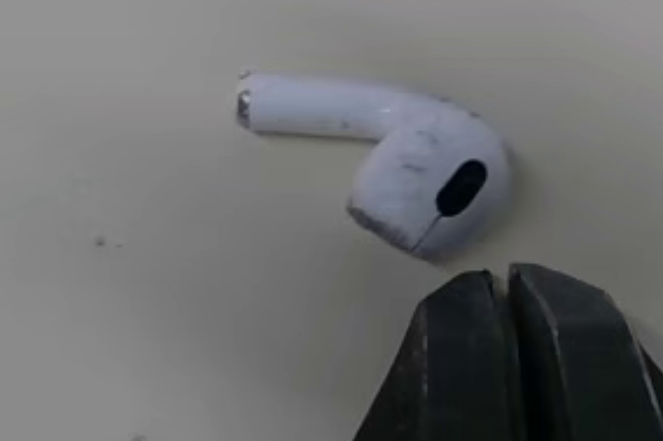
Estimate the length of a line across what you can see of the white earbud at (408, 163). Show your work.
Actual size ≈ 2.9 cm
Opposite edges: (275, 75), (491, 219)
Size in pixels = √((491 - 275)² + (219 - 75)²) = 260 px
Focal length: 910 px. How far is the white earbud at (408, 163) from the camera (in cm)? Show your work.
Depth = focal length × actual size / size in pixels = 910 × 2.9 / 260 = 10.2 cm
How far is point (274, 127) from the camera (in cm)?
10.2
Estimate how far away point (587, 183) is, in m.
0.11
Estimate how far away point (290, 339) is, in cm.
9.9
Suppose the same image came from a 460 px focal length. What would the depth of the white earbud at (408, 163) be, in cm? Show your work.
Depth = focal length × actual size / size in pixels = 460 × 2.9 / 260 = 5.1 cm
